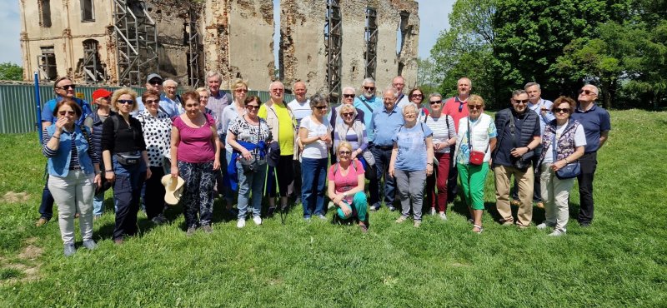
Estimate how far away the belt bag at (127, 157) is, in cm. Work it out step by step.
Opposite edges: (116, 158), (141, 156)
True size ~ 32.1 cm
Size in pixels = sqrt((141 - 116)**2 + (158 - 156)**2) = 25 px
Focal length ~ 380 px
Depth = focal length * true size / size in pixels = 380 * 32.1 / 25 = 487.9 cm
